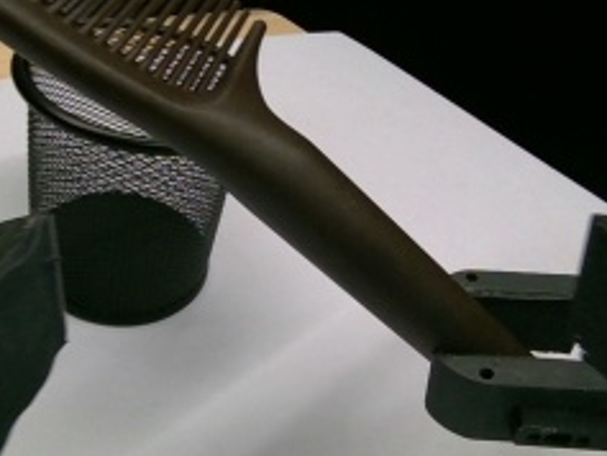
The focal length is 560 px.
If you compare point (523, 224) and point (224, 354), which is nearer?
point (224, 354)

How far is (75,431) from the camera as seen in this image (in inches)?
7.72

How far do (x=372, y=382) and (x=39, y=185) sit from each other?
164 millimetres

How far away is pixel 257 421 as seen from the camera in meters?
0.222

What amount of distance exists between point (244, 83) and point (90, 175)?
99 mm

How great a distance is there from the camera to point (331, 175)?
112 mm

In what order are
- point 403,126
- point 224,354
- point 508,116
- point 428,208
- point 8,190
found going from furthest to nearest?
point 508,116 → point 403,126 → point 428,208 → point 8,190 → point 224,354

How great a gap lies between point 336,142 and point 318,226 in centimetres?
30.4

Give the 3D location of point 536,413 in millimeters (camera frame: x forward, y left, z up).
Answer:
(123, -51, -41)

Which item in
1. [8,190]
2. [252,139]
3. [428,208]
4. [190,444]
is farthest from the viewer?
[428,208]

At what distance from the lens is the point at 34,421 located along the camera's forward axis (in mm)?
194

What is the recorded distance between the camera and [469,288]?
0.144 meters

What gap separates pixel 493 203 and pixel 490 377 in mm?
305

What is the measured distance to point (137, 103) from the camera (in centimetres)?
9.9

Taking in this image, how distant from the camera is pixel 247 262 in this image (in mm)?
288

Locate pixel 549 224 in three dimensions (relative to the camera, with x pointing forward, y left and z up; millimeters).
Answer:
(413, -180, 3)

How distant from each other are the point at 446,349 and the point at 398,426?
0.128 m

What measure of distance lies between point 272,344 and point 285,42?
1.128ft

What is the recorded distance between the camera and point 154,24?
10.7 centimetres

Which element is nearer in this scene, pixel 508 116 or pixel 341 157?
pixel 341 157

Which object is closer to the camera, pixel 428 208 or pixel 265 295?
pixel 265 295

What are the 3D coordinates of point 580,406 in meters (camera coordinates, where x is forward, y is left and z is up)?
(0.122, -0.060, -0.039)

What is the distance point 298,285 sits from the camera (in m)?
0.287
